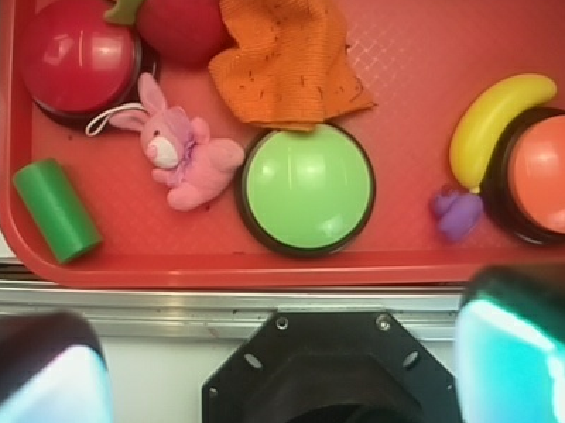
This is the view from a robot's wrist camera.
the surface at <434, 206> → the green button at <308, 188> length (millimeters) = 82
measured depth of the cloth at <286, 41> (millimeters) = 247
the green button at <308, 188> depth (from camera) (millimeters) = 260
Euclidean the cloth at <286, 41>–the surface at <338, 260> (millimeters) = 132
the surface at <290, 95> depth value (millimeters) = 245
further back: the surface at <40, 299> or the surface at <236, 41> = surface at <40, 299>
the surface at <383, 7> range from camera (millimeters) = 285
